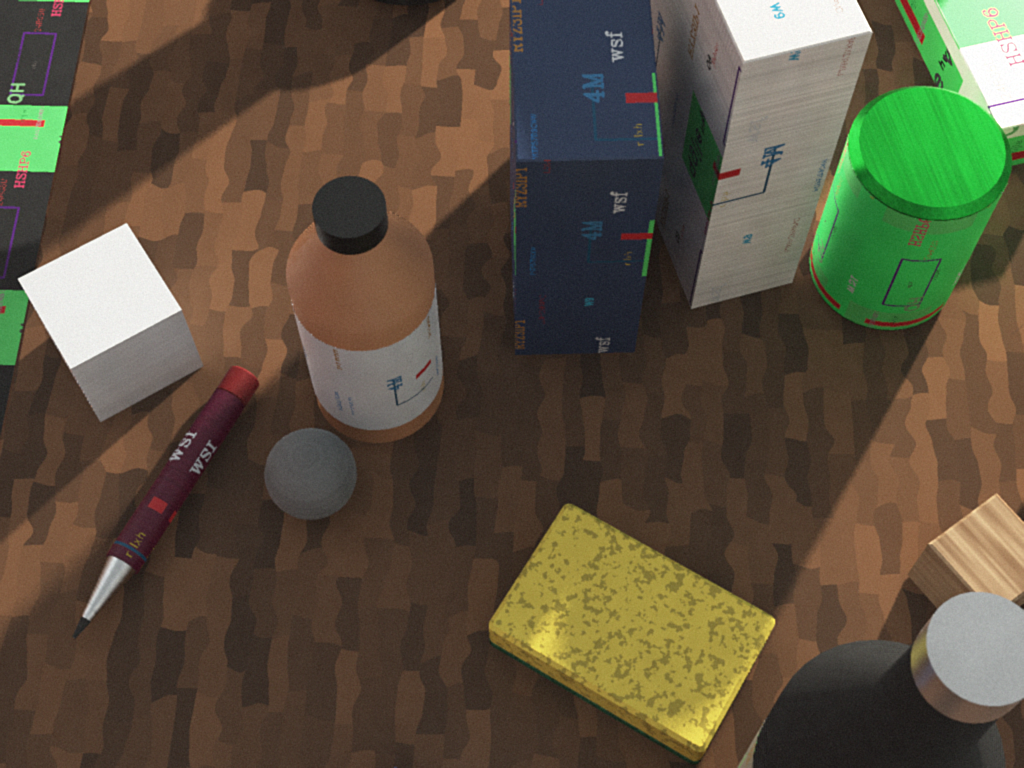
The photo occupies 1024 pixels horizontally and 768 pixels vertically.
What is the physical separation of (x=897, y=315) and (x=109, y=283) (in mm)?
382

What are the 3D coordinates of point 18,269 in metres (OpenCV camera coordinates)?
(-0.580, -0.135, 1.792)

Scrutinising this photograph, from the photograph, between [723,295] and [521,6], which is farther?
[723,295]

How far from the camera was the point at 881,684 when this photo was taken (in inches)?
17.20

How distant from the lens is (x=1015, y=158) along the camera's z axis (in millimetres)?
811

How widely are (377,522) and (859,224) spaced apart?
0.871ft

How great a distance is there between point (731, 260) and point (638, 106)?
140 mm

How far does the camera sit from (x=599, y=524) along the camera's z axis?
2.286 feet

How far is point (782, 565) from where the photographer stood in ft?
2.35

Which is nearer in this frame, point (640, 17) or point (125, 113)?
point (640, 17)

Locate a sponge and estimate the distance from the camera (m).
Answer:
(630, 632), 0.674 m

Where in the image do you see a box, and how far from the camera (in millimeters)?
[582,172], 624 millimeters

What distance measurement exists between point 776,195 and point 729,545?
0.17m

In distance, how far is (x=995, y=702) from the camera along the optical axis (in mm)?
381

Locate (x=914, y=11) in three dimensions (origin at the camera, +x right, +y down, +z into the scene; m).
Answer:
(0.223, -0.207, 0.847)

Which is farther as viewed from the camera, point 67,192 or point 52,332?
point 67,192

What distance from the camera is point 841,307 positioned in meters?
0.77

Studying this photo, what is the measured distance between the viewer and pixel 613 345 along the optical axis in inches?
29.89

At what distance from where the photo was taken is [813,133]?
664mm
